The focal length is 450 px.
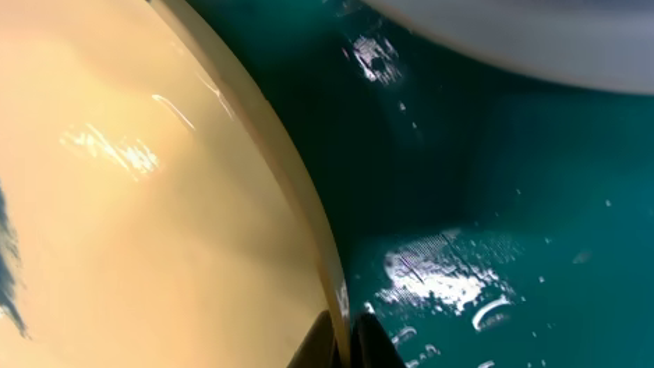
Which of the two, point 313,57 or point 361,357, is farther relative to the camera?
point 313,57

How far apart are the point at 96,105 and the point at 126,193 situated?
2.3cm

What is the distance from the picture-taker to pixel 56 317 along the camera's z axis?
147mm

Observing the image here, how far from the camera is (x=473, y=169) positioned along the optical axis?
4.11 inches

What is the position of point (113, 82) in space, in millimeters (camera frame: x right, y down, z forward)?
(-52, -25, 111)

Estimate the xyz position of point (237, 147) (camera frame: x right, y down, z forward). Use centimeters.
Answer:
(-2.0, -0.9, 10.4)

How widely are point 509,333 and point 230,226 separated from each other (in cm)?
7.6

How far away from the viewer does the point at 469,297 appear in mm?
116

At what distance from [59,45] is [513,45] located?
0.351 feet

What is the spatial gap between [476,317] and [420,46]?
0.230ft

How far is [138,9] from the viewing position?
102 millimetres

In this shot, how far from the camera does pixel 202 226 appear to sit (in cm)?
11.4

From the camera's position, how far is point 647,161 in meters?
0.093

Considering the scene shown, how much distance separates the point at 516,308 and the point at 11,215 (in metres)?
0.146

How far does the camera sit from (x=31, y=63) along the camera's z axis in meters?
0.117

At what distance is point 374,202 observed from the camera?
11.4cm

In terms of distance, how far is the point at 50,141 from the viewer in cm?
12.3

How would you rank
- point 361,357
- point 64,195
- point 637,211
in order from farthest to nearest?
point 64,195
point 637,211
point 361,357

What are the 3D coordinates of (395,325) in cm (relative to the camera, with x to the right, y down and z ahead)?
(1.9, 3.9, 12.4)

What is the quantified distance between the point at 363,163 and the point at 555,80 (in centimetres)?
4.7

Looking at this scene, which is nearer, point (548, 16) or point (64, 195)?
point (548, 16)

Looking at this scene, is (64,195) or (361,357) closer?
(361,357)

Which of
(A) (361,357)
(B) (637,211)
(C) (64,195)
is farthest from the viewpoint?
(C) (64,195)
